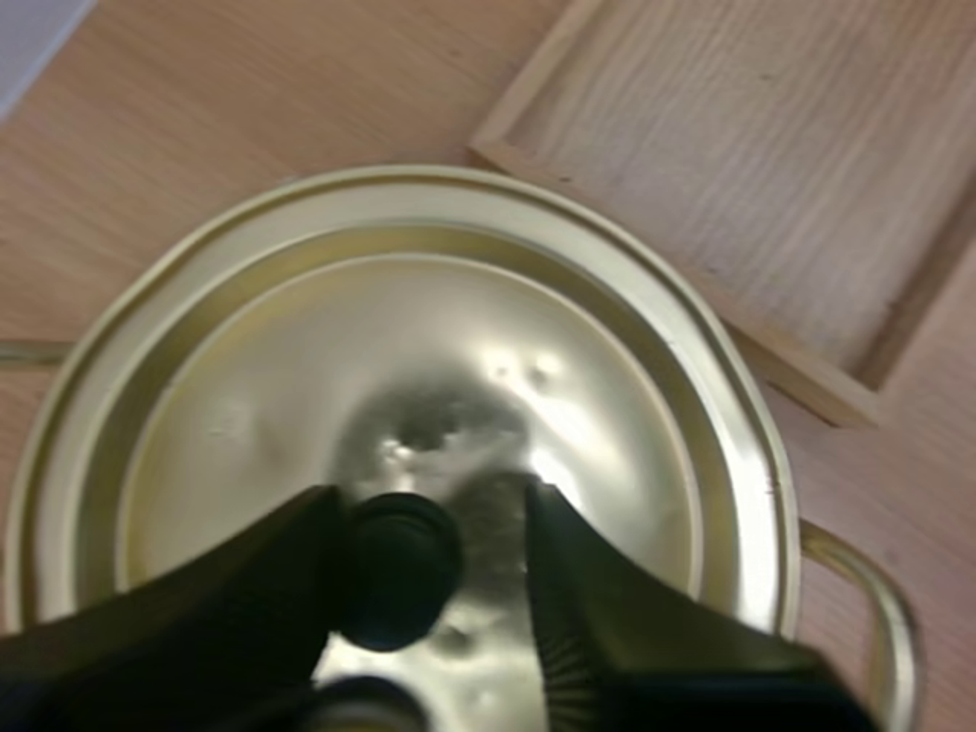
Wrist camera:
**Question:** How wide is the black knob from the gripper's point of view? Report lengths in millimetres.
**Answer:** roughly 24 millimetres

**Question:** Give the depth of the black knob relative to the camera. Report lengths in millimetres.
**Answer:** roughly 118 millimetres

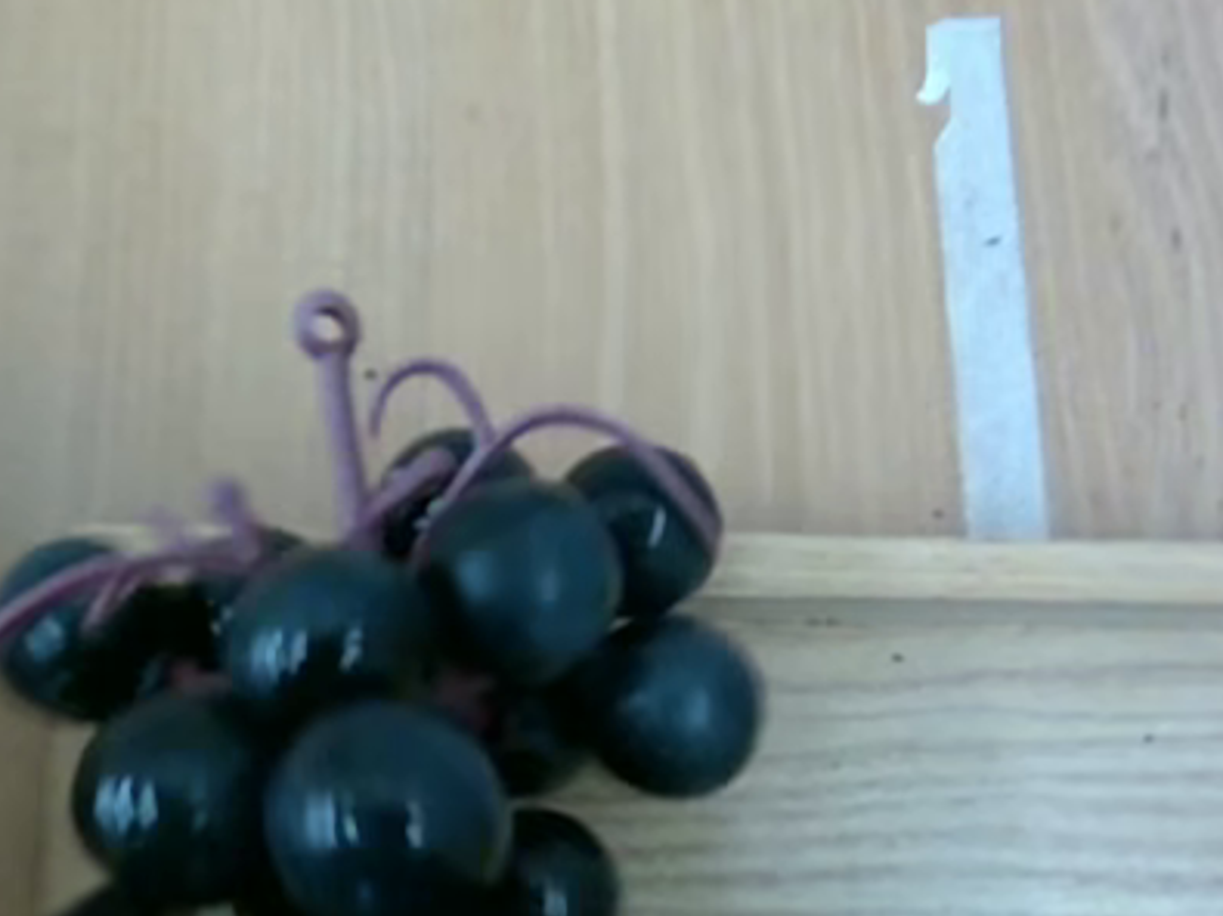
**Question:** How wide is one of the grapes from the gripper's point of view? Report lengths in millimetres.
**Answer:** roughly 20 millimetres

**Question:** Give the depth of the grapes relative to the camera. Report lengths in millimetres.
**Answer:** roughly 108 millimetres

